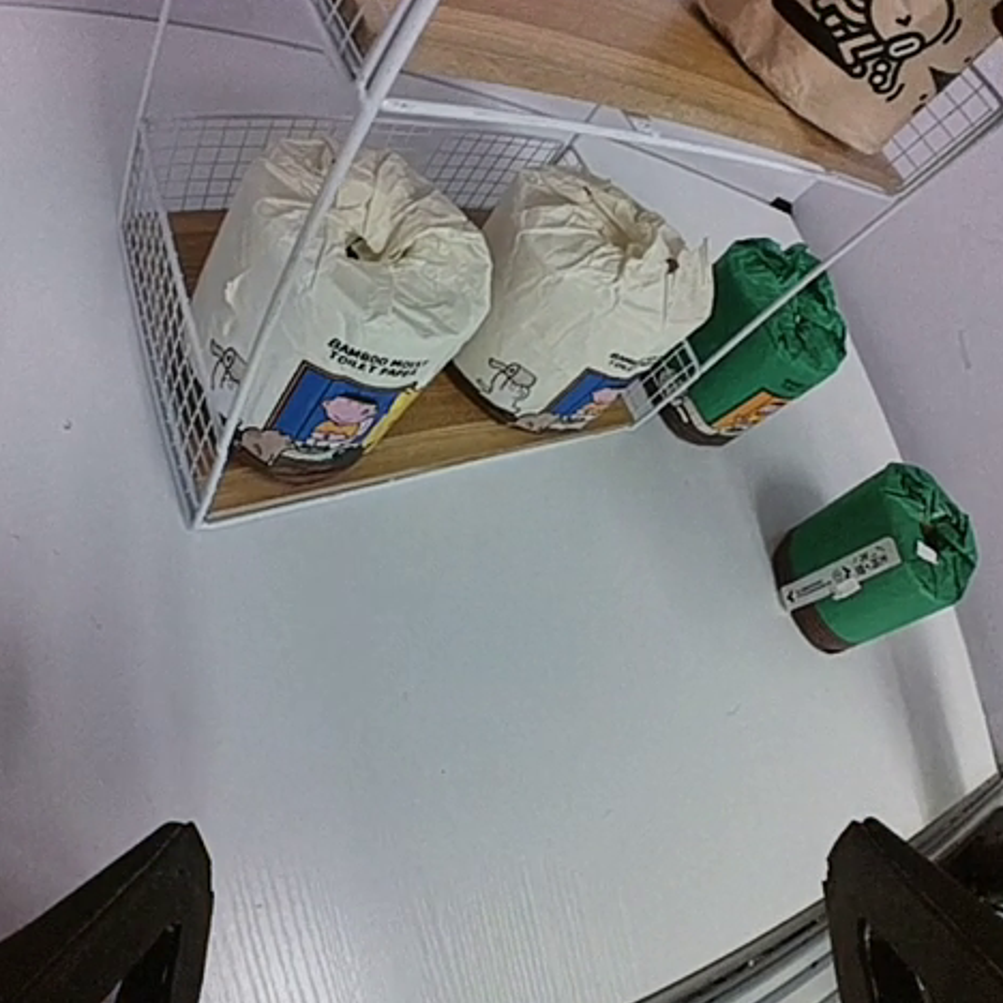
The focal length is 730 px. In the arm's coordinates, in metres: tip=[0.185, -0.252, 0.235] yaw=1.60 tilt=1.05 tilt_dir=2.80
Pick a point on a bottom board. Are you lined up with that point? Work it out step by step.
Bottom board: at (444, 431)
Spot straight below the gripper: (219, 849)
Error right in the image: about 0.089 m
Error up in the image: about 0.229 m
Image right, in the arm's axes = (cos(yaw), sin(yaw)) = (cos(1.60), sin(1.60)) = (-0.029, 1.000)
Image up, in the arm's axes = (-sin(yaw), cos(yaw)) = (-1.000, -0.029)
Move = error right * image right + error up * image up = 0.089 * (-0.029, 1.000) + 0.229 * (-1.000, -0.029) = (-0.232, 0.082) m
New position = tip + move = (0.185, -0.252) + (-0.232, 0.082) = (-0.047, -0.170) m
Length of the move = sqrt((-0.232)^2 + 0.082^2) = 0.246 m
Lined up (within 0.02 m)? 0.246 >= 0.02, so no
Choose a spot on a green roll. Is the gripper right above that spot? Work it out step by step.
Green roll: at (881, 560)
Spot straight below the gripper: (219, 849)
Error right in the image: about 0.365 m
Error up in the image: about 0.180 m
Image right, in the arm's axes = (cos(yaw), sin(yaw)) = (cos(1.60), sin(1.60)) = (-0.029, 1.000)
Image up, in the arm's axes = (-sin(yaw), cos(yaw)) = (-1.000, -0.029)
Move = error right * image right + error up * image up = 0.365 * (-0.029, 1.000) + 0.180 * (-1.000, -0.029) = (-0.191, 0.360) m
New position = tip + move = (0.185, -0.252) + (-0.191, 0.360) = (-0.006, 0.108) m
Length of the move = sqrt((-0.191)^2 + 0.360^2) = 0.408 m
Lined up (within 0.02 m)? 0.408 >= 0.02, so no
